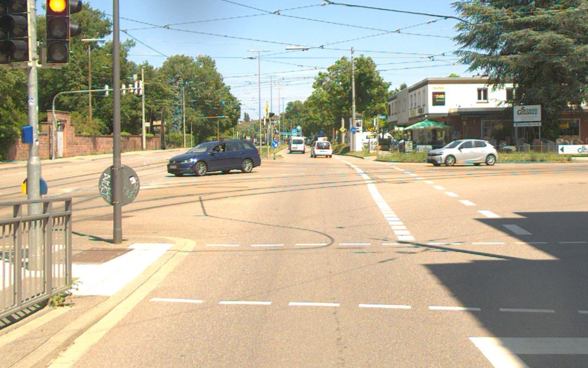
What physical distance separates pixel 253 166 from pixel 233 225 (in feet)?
73.0

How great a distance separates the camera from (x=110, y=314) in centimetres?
718

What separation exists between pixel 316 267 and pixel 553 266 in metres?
2.92

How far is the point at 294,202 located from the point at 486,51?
5397cm

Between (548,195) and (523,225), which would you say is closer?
(523,225)

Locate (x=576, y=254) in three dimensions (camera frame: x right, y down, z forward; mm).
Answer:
(3813, 905, 10567)

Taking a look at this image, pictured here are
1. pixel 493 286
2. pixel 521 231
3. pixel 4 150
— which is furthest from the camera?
pixel 4 150

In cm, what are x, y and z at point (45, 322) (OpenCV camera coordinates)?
(-201, 107, 662)

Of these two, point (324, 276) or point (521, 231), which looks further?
point (521, 231)

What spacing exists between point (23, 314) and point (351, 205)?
39.8 ft

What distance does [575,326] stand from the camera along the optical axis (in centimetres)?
673

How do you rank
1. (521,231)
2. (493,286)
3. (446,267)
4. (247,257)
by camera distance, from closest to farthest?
(493,286) → (446,267) → (247,257) → (521,231)

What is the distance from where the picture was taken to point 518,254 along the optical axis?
1063 cm

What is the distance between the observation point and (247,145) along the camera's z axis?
3655 cm

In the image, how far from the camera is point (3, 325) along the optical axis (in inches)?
264

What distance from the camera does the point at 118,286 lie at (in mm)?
8492

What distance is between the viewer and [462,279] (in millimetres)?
8802

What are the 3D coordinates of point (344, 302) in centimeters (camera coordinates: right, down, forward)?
(49, 109, 774)

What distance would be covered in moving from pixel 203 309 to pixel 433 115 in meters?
70.6

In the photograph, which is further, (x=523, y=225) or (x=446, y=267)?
(x=523, y=225)

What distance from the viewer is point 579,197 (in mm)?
19600

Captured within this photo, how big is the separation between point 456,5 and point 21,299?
63893 millimetres

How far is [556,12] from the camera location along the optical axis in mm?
57028
